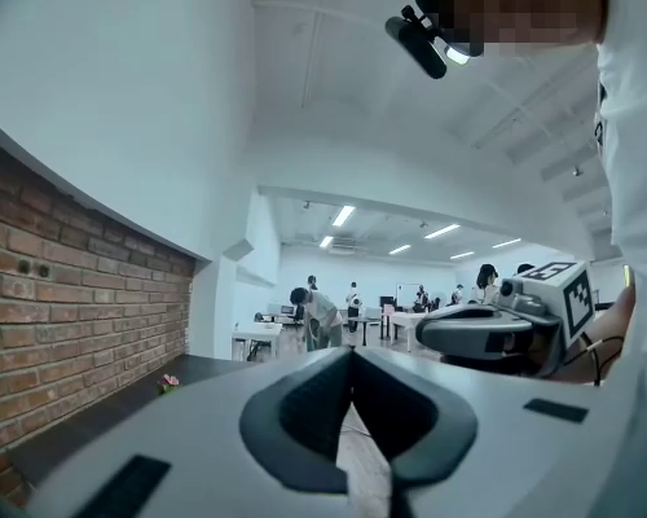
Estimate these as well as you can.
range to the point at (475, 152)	217.5 cm.
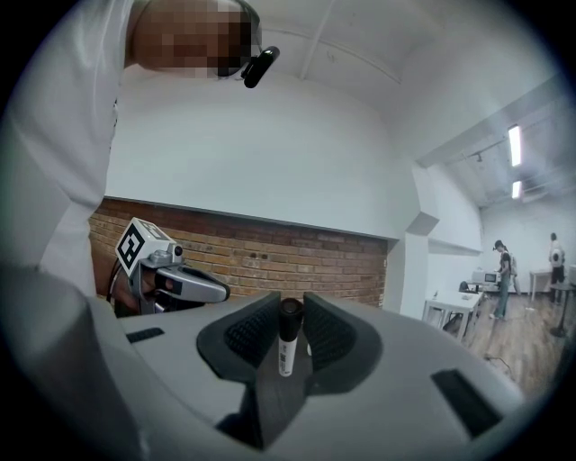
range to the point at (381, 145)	111.4 cm.
